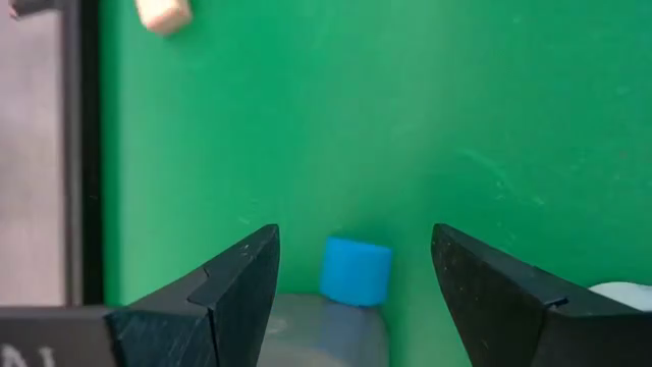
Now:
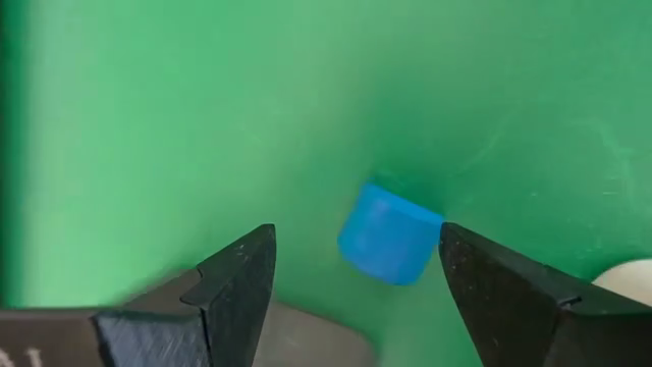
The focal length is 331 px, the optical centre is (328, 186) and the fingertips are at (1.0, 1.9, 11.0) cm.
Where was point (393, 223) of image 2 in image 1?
[360, 260]
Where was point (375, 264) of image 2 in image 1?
[349, 291]
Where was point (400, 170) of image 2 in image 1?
[356, 225]
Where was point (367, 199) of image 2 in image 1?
[332, 249]
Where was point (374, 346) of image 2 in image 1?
out of view
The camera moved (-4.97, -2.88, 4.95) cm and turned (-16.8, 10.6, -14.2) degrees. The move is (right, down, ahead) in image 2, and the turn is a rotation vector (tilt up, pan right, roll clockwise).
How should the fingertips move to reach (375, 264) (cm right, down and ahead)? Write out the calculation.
In image 1: (349, 291)
Lens distortion: small
Corrected for the turn = (349, 291) rotated by (16.8, -10.6, 14.2) degrees = (274, 186)
Shift in x = 274 - 375 = -101 px
Pixels from centre = 274 - 328 = -54 px
Depth = (focal length · move right - pixels from centre · move ahead) / shift = (331 · (-4.97) - (-54) · 4.95) / (-101) = (-1645.07 - (-267.3)) / (-101) = -1377.77 / (-101) = 13.6 cm
Right of the camera = (x - centre x) · depth / focal length = (375 - 328) · 13.6 / 331 = 1.9 cm
Down from the camera = (y - centre y) · depth / focal length = (264 - 186) · 13.6 / 331 = 3.2 cm
From the fingertips = (right, down, depth) - fingertips = (1.9, 3.2, 13.6) - (1.0, 1.9, 11.0) = (0.9, 1.3, 2.6) cm
Would closing now pinch that exact spot? no
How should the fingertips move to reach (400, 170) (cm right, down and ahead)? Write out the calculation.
In image 1: (356, 225)
Lens distortion: small
Corrected for the turn = (356, 225) rotated by (16.8, -10.6, 14.2) degrees = (296, 126)
Shift in x = 296 - 400 = -104 px
Pixels from centre = 296 - 328 = -32 px
Depth = (focal length · move right - pixels from centre · move ahead) / shift = (331 · (-4.97) - (-32) · 4.95) / (-104) = (-1645.07 - (-158.4)) / (-104) = -1486.67 / (-104) = 14.3 cm
Right of the camera = (x - centre x) · depth / focal length = (400 - 328) · 14.3 / 331 = 3.1 cm
Down from the camera = (y - centre y) · depth / focal length = (170 - 186) · 14.3 / 331 = -0.7 cm
From the fingertips = (right, down, depth) - fingertips = (3.1, -0.7, 14.3) - (1.0, 1.9, 11.0) = (2.1, -2.6, 3.3) cm
Would closing now pinch that exact spot? no
